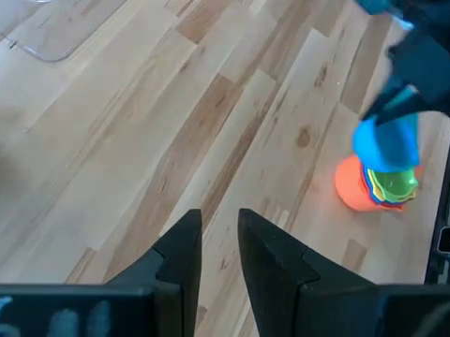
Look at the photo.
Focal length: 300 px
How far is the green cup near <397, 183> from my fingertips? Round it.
The gap is 14 in.
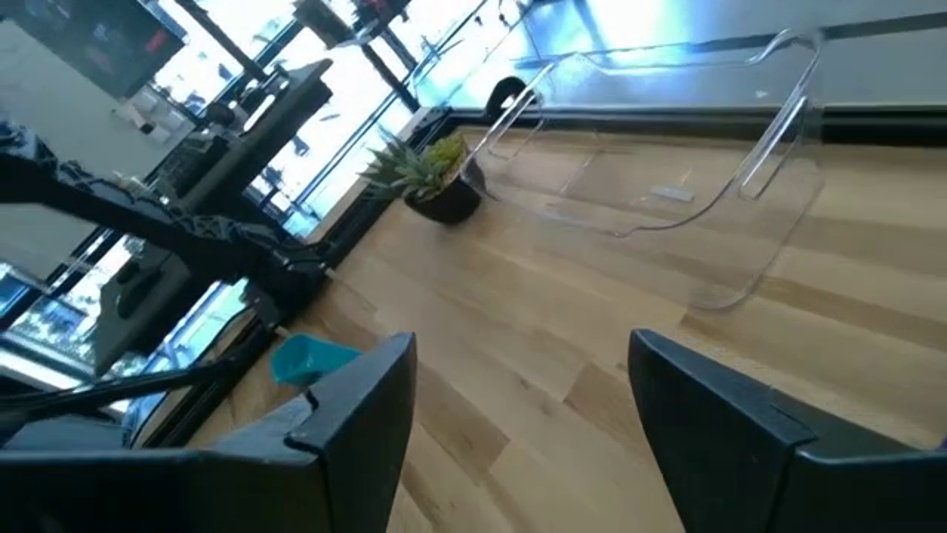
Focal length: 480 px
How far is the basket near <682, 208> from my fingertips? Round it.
The gap is 14 in.
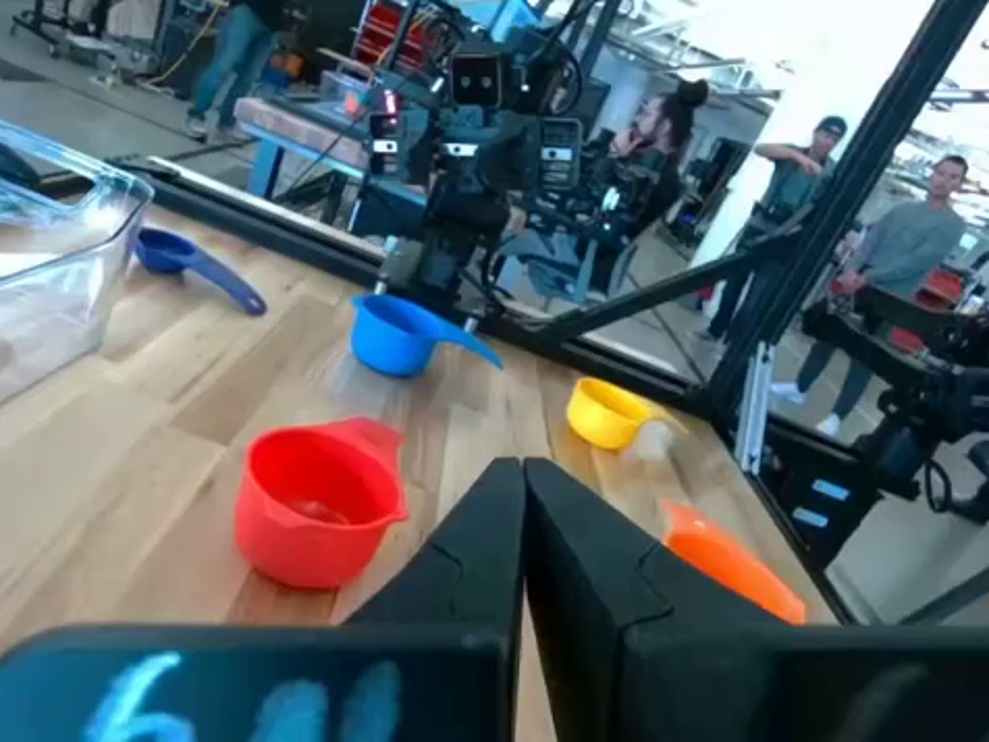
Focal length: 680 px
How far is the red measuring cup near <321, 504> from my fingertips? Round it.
The gap is 11 in.
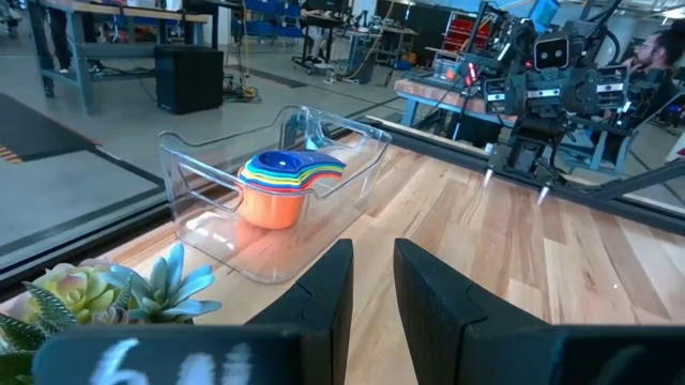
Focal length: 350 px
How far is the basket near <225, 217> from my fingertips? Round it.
The gap is 12 in.
